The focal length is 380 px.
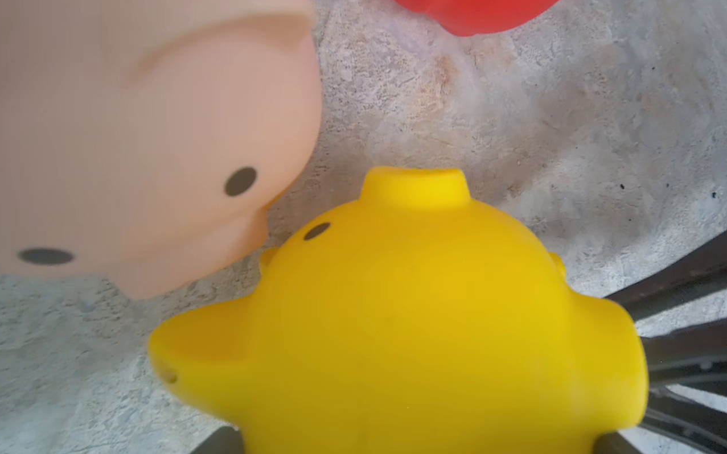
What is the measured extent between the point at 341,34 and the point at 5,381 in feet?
0.54

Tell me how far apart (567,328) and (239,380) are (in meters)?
0.07

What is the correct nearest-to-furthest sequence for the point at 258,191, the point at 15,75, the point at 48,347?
the point at 15,75, the point at 258,191, the point at 48,347

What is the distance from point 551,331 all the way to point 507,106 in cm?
12.7

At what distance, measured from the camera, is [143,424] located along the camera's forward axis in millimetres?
152

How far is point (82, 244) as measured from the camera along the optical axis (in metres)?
0.08

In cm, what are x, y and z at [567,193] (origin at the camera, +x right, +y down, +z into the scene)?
(10.5, -1.6, 18.2)

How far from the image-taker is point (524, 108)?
17.7 cm

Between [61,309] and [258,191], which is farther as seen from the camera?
[61,309]

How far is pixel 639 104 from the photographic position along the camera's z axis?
19.0 centimetres

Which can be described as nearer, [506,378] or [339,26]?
[506,378]

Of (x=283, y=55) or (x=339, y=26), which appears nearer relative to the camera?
(x=283, y=55)

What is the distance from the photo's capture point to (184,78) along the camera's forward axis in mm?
71

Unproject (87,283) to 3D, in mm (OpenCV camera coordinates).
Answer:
(-95, 18, 149)

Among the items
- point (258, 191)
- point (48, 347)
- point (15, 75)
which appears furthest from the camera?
point (48, 347)

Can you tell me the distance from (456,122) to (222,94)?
4.69 inches

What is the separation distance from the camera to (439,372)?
7.6 cm

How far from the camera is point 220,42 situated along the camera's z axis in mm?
71

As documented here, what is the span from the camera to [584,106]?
184 mm

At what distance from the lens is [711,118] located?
200mm

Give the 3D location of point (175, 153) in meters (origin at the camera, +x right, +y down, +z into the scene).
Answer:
(-0.035, -0.013, 0.078)

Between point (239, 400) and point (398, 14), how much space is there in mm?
151

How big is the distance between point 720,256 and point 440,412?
108 millimetres
